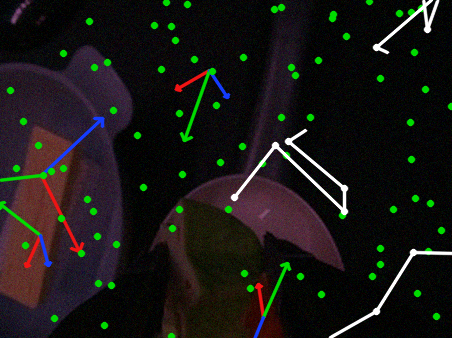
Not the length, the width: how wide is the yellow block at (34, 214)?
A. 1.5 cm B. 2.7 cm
B.
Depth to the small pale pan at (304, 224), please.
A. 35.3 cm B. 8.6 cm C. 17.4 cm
C.
